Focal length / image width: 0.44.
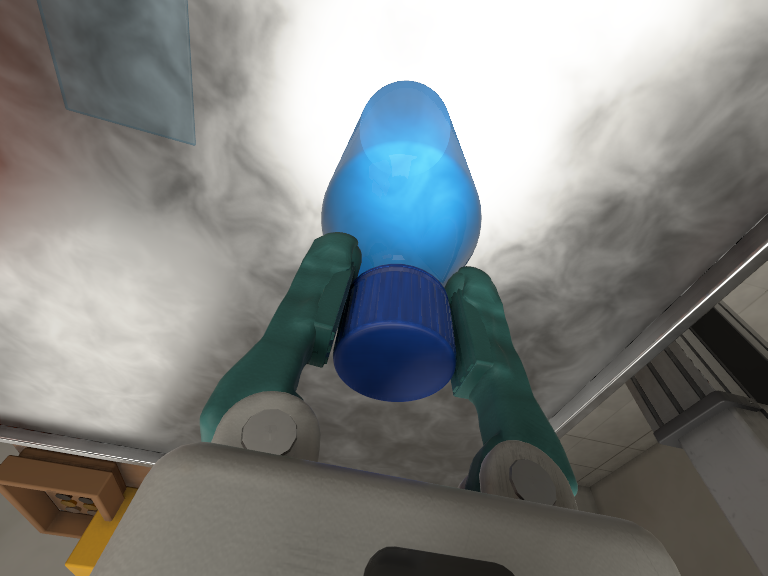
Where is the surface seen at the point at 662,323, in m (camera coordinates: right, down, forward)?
(0.322, 0.041, 0.411)

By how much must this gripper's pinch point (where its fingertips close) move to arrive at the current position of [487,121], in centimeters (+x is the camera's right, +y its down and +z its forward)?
(8.1, -13.7, 17.7)

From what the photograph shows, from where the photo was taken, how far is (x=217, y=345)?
49.6cm

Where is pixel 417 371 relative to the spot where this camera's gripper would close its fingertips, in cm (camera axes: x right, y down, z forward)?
(0.3, 2.6, -2.5)

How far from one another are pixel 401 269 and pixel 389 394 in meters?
0.037

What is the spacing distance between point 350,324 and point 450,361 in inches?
1.11

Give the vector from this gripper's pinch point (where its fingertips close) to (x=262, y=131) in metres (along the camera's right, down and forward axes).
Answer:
(-0.113, -0.135, 0.192)

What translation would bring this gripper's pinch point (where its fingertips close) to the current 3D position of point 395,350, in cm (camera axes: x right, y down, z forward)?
(-0.3, 2.0, -3.0)

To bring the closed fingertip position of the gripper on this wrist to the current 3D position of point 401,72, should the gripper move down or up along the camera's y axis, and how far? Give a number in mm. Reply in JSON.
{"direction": "up", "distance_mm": 167}

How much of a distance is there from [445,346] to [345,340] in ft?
0.084

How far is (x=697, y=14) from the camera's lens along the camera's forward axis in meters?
0.250

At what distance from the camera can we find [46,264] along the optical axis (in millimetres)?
422

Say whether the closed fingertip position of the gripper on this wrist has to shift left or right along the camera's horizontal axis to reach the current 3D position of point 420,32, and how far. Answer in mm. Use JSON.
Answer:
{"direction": "right", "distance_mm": 21}

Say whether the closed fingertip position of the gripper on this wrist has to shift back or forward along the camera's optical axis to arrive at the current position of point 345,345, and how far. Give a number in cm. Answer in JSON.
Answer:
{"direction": "back", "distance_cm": 3.0}

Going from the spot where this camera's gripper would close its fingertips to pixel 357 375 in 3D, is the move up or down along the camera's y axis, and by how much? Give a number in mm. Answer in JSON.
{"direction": "down", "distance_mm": 28}

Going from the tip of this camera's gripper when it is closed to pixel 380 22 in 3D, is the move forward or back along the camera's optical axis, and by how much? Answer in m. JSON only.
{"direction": "forward", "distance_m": 0.139}

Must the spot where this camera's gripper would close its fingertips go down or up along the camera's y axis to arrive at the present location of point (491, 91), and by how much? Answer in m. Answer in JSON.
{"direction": "up", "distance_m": 0.155}

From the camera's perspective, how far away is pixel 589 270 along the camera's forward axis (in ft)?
1.268

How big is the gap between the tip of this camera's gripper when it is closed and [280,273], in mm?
315

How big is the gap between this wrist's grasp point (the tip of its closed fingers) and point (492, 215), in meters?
0.260
